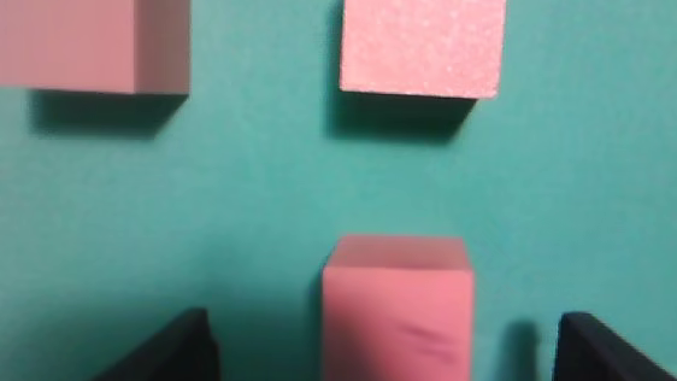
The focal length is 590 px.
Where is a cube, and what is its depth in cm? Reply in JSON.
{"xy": [398, 294], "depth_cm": 11.4}
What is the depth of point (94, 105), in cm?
14.1
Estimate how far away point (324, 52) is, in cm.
13.8
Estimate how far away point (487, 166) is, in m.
0.140
